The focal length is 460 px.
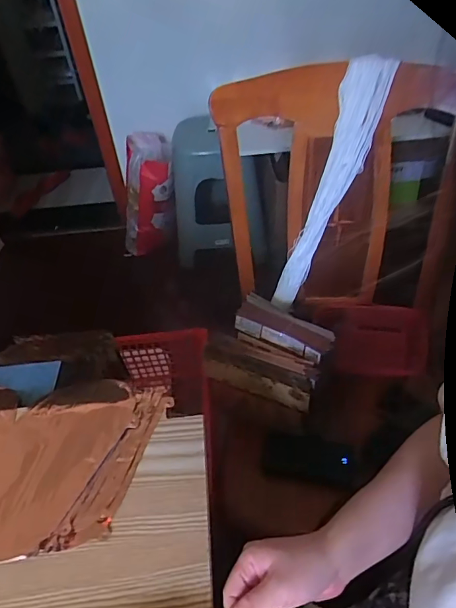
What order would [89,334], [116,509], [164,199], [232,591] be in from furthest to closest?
[164,199] > [89,334] > [116,509] > [232,591]

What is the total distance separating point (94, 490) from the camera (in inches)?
18.73

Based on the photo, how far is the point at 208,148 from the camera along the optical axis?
195.3 centimetres

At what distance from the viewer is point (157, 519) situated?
0.449m

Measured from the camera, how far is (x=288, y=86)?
851 millimetres

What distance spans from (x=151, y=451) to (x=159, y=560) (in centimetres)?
11.3

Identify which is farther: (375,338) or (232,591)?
(375,338)

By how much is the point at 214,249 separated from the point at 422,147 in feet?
3.368

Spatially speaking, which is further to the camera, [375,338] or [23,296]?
[23,296]

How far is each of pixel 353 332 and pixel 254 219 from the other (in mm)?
1020

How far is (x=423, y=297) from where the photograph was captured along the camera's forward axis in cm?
102.3

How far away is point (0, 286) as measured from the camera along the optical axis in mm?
2226

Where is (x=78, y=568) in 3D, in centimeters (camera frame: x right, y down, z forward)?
(-13.6, 24.0, 42.2)

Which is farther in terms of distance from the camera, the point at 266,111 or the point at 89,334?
the point at 89,334

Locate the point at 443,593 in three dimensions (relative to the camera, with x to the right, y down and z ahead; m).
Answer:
(0.129, 0.173, 0.278)

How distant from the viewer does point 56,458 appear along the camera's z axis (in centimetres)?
49.9

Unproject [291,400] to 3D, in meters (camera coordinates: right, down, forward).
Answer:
(0.110, 0.166, 0.802)

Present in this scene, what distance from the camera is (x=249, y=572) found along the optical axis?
0.392 metres

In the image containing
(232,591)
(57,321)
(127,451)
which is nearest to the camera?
(232,591)

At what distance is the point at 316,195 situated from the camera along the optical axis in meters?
0.940

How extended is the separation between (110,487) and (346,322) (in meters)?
0.717

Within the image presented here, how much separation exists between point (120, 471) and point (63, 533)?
77 millimetres

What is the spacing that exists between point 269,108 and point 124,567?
76.7cm
